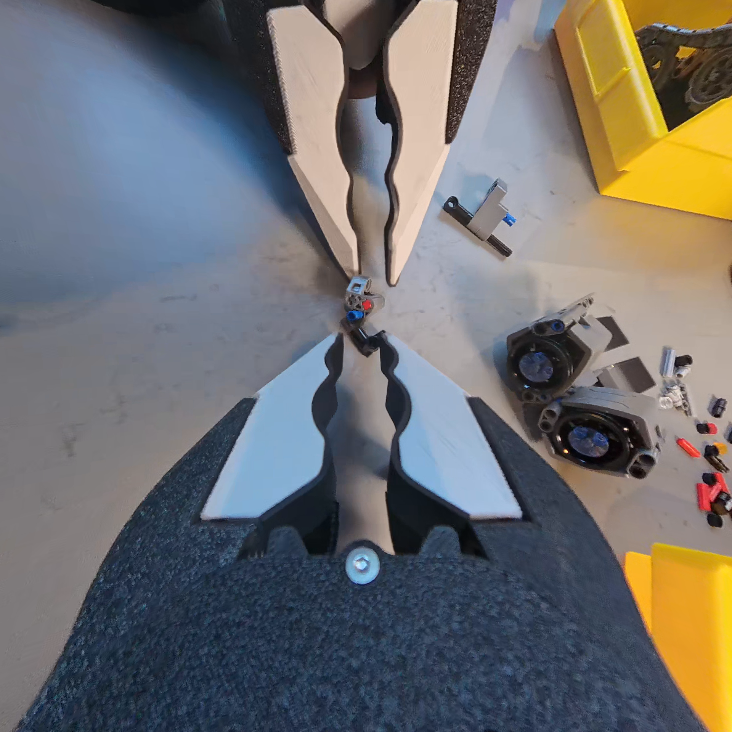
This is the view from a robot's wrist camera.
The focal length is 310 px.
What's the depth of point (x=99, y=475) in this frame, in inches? 4.7 in
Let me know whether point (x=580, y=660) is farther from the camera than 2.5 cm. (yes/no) Yes
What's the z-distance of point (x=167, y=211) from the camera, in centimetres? 15.1 cm
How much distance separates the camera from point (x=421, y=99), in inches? 4.7 in
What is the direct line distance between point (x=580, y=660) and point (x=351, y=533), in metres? 0.110 m
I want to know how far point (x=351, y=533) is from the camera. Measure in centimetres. 13.9 cm
